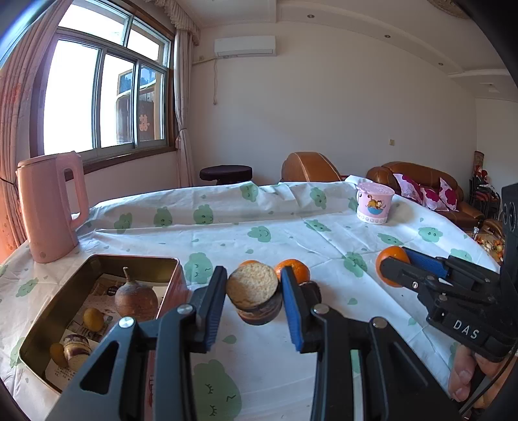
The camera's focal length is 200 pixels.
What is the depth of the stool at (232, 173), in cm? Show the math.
Physical size ≈ 56.3 cm
Edges: (199, 176), (251, 172)
Apparent size = √((251 − 199)² + (176 − 172)²) = 52 px
Distance = focal length × physical size / apparent size = 200 × 56.3 / 52 = 216.5 cm
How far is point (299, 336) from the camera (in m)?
0.07
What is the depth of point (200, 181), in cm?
242.9
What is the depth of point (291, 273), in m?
0.11
